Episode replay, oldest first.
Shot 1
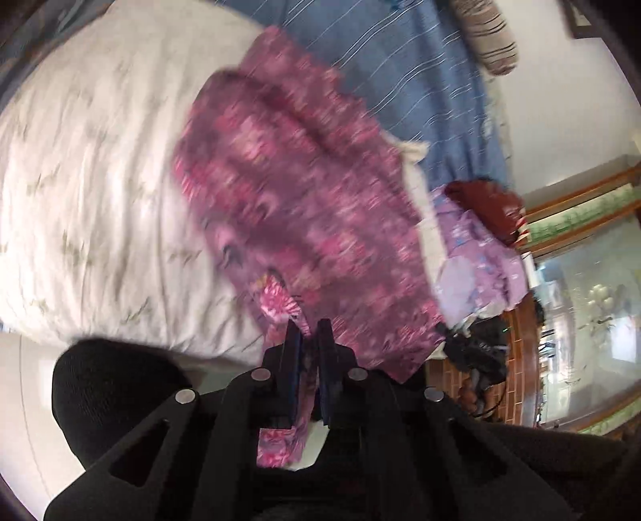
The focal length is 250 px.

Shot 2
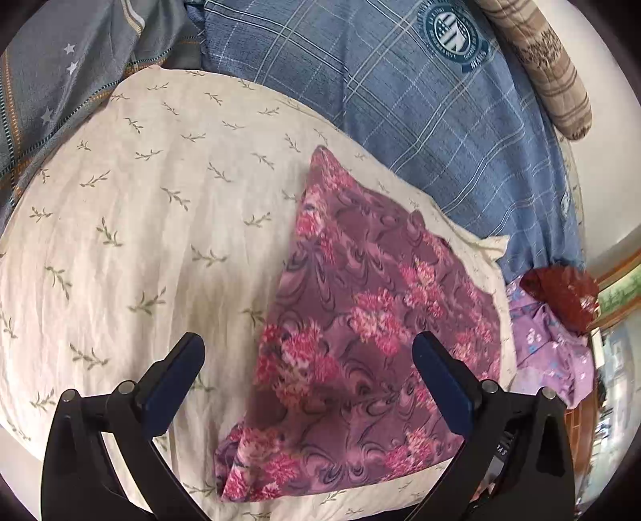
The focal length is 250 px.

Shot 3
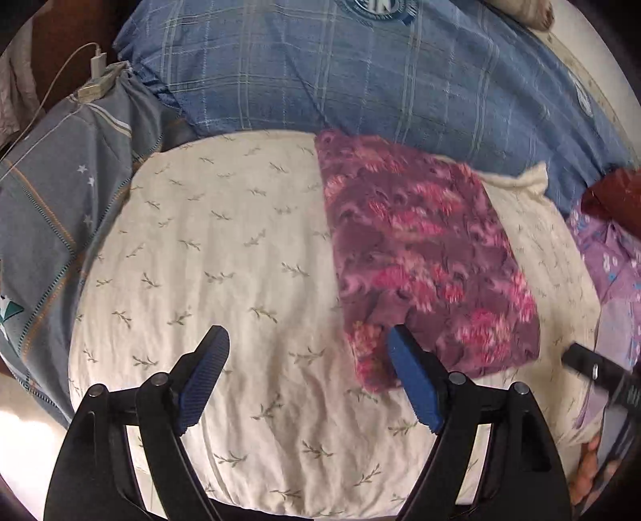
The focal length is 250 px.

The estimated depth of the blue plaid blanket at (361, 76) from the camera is 0.32 m.
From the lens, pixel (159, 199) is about 0.26 m away.
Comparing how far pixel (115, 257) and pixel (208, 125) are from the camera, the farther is pixel (208, 125).
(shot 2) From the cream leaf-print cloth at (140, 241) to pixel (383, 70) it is 0.41 m.
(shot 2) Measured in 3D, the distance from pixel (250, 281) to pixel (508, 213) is 0.62 m.
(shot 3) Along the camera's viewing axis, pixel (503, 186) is 0.37 m out.
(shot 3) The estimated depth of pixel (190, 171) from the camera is 0.29 m.
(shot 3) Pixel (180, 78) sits 0.31 m from the camera.
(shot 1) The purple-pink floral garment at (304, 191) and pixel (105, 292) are 0.19 m apart.
